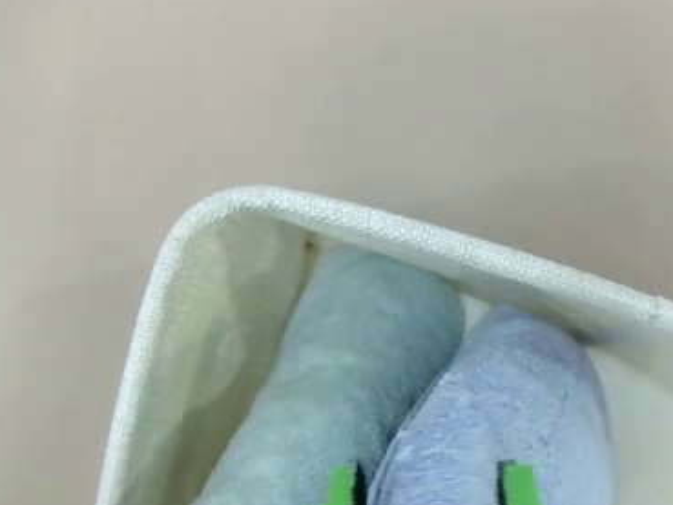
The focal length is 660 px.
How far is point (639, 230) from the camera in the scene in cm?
29.4

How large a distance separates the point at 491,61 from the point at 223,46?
13.9cm

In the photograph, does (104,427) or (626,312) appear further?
(104,427)

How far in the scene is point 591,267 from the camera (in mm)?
297

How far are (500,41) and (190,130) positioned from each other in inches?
6.46

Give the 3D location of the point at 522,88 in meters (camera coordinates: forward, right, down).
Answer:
(0.310, 0.089, -0.082)

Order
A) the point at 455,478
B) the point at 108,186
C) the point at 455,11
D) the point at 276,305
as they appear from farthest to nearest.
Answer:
the point at 108,186
the point at 455,11
the point at 276,305
the point at 455,478

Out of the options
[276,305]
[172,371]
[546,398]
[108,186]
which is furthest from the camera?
[108,186]

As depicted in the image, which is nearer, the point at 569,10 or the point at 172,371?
the point at 172,371

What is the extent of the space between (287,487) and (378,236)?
8.7cm

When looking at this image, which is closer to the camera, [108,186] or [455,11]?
[455,11]

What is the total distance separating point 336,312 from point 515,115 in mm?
133

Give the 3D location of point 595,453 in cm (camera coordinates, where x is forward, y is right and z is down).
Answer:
(15.8, 6.8, 5.2)

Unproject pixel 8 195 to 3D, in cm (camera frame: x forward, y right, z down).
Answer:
(35.8, -19.4, -3.7)

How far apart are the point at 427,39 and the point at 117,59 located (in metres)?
0.171

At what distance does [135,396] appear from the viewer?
184mm

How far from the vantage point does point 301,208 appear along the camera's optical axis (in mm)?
179

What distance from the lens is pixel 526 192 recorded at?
306 millimetres

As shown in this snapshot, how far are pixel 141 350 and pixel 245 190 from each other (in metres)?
0.055

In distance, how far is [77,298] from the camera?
0.344 m

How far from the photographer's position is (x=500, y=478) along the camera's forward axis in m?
0.126

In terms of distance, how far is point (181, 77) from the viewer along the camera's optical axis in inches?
13.50

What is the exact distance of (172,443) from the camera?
0.708 ft
